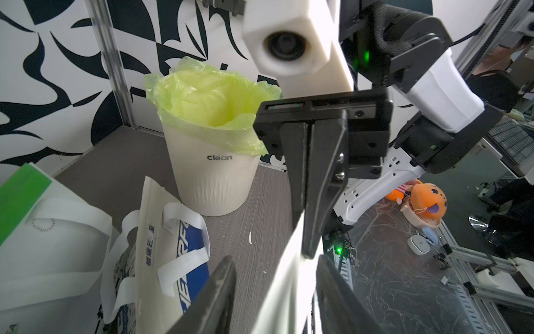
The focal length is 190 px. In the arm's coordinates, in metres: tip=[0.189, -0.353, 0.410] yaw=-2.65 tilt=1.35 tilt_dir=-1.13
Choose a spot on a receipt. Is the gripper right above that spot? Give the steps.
Receipt: pixel (288, 285)
Spot straight below the gripper: (272, 266)
Offset right in the image ≈ 0.011 m
Offset up in the image ≈ -0.006 m
Image right, in the arm's axes = (cos(yaw), sin(yaw)) = (cos(-2.65), sin(-2.65)) = (-0.882, -0.472)
Image up, in the arm's axes = (-sin(yaw), cos(yaw)) = (0.472, -0.882)
Move = offset right · image right + offset up · image up = 0.011 · (-0.882, -0.472) + (-0.006) · (0.472, -0.882) = (-0.013, 0.000) m
Target = tip + move = (0.189, -0.353) + (-0.013, 0.000) = (0.176, -0.353) m
Length of the move = √((-0.013)² + 0.000²) = 0.013 m
Lined up (within 0.02 m)? 0.013 < 0.02, so yes
